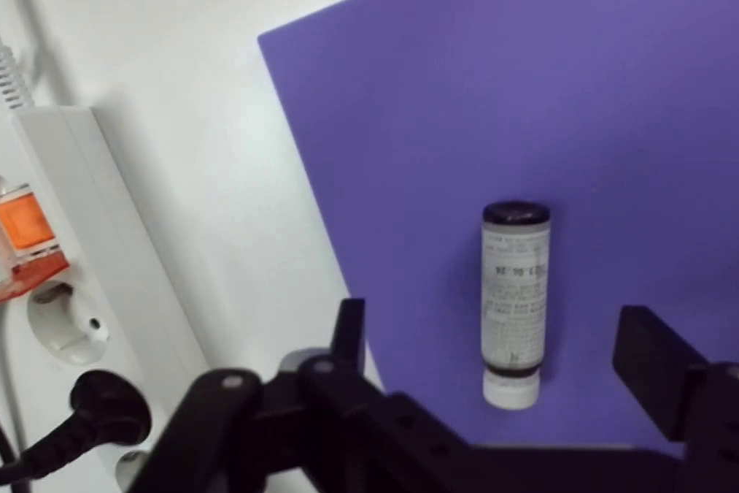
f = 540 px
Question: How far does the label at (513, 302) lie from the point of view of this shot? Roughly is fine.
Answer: 20 cm

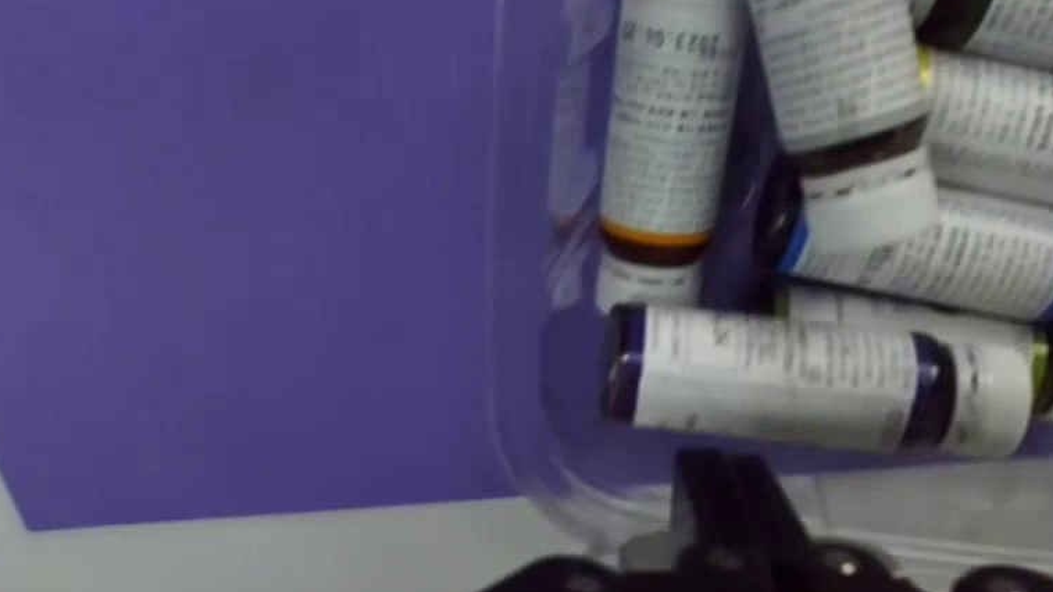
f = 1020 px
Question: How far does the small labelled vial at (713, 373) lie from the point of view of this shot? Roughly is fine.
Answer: 18 cm

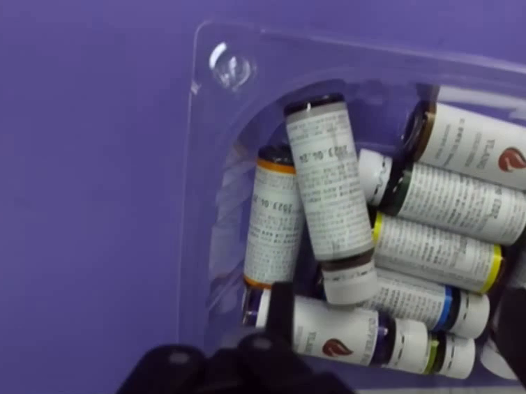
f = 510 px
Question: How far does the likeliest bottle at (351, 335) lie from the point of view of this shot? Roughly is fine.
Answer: 21 cm

